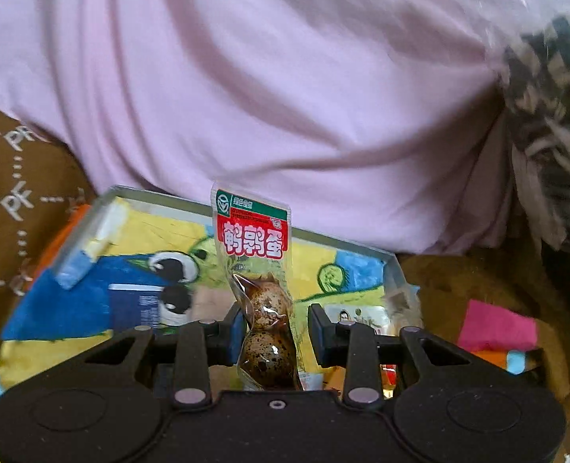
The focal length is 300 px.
The range from the camera to pixel (350, 181) is 363 mm.
Measured from the camera, pixel (65, 63) is 219 mm away.
Seen from the camera, pixel (113, 307) lies at a depth of 226 mm.
The depth of pixel (433, 115) is 334 mm.
